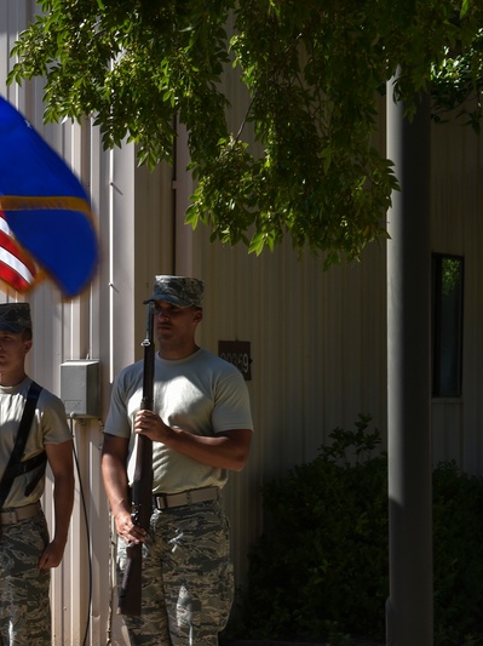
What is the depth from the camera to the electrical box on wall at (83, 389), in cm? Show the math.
Edge pixels: (81, 359), (81, 419)
Actual size across the line of sight ≈ 35.9 cm
Size in pixels = 419 - 359 = 60 px
Focal length ≈ 2980 px
Depth = focal length * actual size / size in pixels = 2980 * 35.9 / 60 = 1783.0 cm
